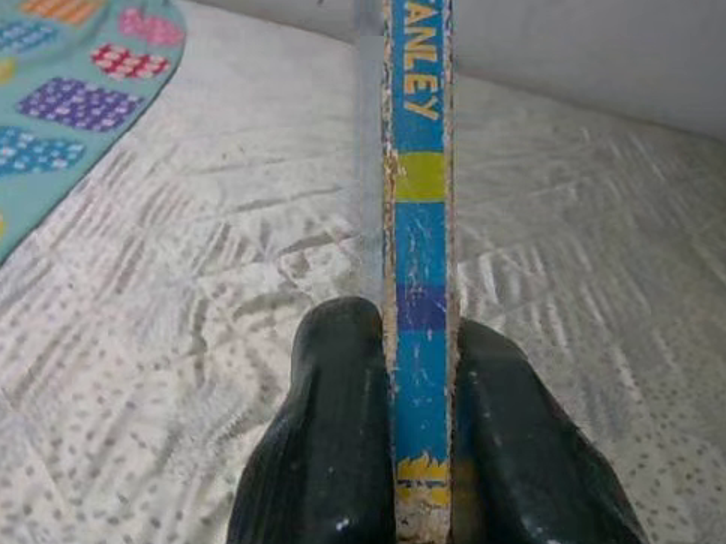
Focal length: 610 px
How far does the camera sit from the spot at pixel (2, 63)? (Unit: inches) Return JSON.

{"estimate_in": 34.4}

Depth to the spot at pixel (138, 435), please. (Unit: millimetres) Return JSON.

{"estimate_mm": 459}

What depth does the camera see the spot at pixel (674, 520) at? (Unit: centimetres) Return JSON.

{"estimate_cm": 51.2}

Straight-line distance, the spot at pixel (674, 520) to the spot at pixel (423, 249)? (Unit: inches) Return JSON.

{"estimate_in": 21.7}

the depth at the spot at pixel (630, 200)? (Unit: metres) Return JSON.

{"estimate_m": 1.047}

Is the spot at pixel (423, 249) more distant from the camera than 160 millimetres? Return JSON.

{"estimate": false}

